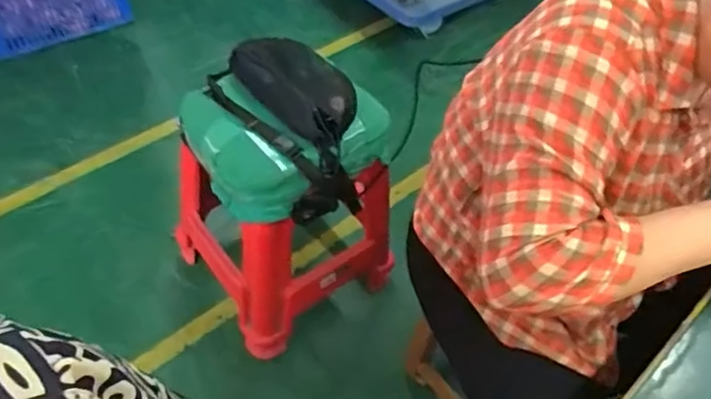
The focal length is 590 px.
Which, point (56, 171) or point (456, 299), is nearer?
point (456, 299)

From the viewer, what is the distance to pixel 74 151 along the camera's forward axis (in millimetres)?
1608

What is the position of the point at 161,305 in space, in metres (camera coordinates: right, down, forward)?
(-0.459, 0.252, 1.393)

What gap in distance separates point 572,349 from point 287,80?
0.62m

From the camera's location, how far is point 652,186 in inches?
27.88

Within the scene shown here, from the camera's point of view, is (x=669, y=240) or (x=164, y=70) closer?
(x=669, y=240)

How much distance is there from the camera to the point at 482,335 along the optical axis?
1170 mm

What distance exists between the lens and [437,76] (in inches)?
81.31

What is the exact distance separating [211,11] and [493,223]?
5.131 feet

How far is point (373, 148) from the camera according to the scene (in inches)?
41.81

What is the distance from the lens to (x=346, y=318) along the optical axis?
1.52 metres

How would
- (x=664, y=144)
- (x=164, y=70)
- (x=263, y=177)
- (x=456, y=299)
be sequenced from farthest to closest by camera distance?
1. (x=164, y=70)
2. (x=456, y=299)
3. (x=263, y=177)
4. (x=664, y=144)

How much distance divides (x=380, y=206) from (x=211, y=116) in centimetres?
37.8

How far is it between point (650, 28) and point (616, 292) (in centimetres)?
28.2

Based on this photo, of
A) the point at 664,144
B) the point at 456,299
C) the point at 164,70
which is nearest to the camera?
the point at 664,144

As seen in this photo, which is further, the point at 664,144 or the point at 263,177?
the point at 263,177

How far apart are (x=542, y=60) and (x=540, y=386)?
72.9 centimetres

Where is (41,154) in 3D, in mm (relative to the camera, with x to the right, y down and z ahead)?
(-851, -122, 1597)

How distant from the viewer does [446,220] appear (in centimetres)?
82.0

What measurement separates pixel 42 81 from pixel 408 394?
4.652 ft

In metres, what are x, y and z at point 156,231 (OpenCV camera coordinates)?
(-0.497, 0.079, 1.469)

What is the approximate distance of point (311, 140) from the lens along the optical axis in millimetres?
996

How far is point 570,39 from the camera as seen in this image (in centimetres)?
59.4
